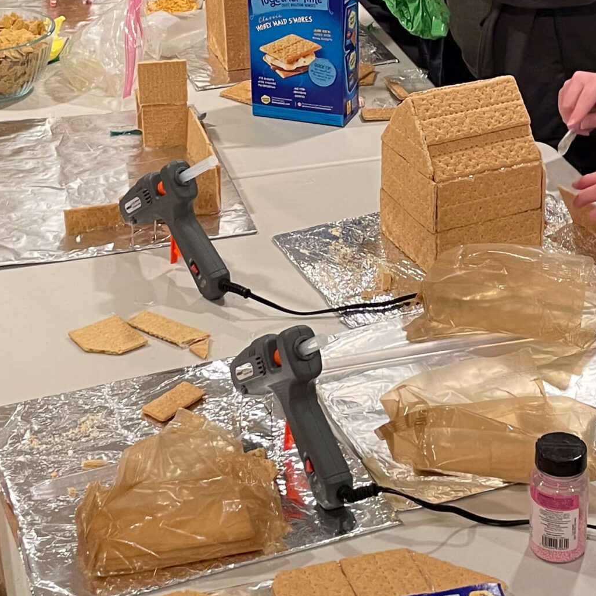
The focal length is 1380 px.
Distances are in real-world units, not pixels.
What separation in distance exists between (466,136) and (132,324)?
1.62ft

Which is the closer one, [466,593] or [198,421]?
[466,593]

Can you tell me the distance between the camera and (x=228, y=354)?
1698mm

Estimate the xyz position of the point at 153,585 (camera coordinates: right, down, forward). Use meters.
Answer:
(-0.14, 0.28, 1.34)

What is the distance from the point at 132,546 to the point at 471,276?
60cm

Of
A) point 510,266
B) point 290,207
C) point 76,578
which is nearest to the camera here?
point 76,578

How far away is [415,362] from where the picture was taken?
1.66m

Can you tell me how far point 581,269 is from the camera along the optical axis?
171cm

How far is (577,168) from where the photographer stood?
2446mm

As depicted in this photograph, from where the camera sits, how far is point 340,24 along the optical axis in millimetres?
2272

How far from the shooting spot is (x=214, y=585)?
1.35 metres

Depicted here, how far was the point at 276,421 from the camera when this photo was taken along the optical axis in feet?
5.11

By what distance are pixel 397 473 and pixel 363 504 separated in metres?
0.06

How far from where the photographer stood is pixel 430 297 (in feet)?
5.67

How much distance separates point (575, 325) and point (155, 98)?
842 mm

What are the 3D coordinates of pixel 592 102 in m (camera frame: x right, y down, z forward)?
(0.44, -0.29, 2.07)

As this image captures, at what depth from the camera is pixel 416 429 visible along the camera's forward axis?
148cm

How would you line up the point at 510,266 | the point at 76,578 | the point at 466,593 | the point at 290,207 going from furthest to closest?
the point at 290,207, the point at 510,266, the point at 76,578, the point at 466,593

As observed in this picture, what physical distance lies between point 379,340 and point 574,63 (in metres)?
1.09

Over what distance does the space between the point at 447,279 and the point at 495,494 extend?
0.36 meters

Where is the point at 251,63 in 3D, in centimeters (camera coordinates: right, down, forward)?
(-8, -40, 236)

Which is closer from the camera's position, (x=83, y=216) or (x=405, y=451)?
(x=405, y=451)

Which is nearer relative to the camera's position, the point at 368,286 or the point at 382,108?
the point at 368,286
